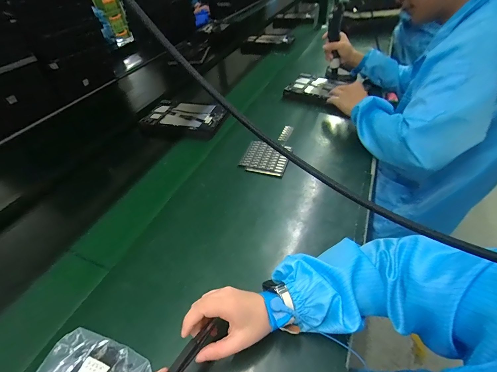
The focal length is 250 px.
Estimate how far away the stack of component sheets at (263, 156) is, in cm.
61.5
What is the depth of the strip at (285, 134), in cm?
69.2
